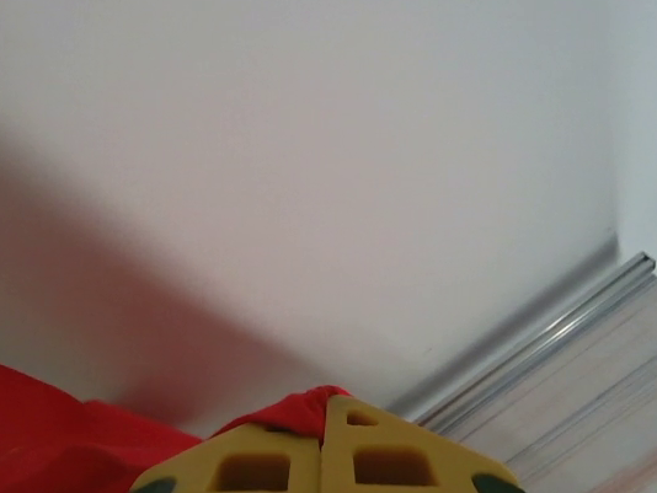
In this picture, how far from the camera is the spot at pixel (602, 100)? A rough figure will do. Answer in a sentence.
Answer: Measured from the camera, the spot at pixel (602, 100) is 63 centimetres away.
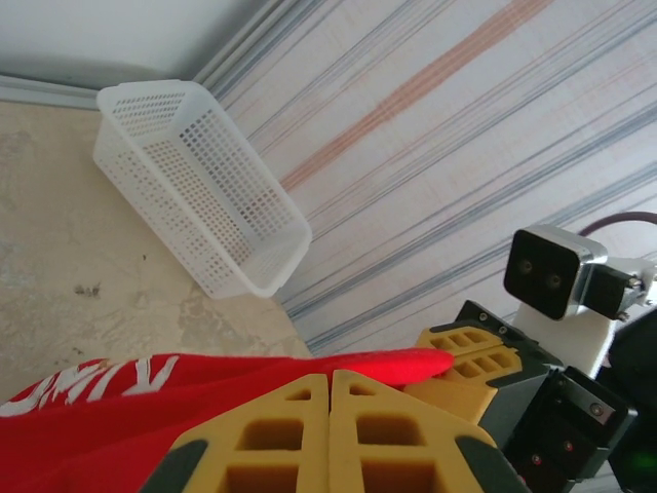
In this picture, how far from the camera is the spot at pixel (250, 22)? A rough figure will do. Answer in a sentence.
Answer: Measured from the camera, the spot at pixel (250, 22) is 71 centimetres away.
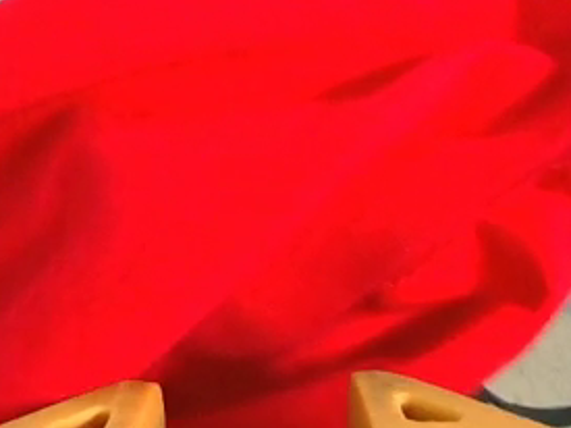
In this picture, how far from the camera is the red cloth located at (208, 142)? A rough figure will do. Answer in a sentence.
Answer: Measured from the camera, the red cloth located at (208, 142) is 10 centimetres away.
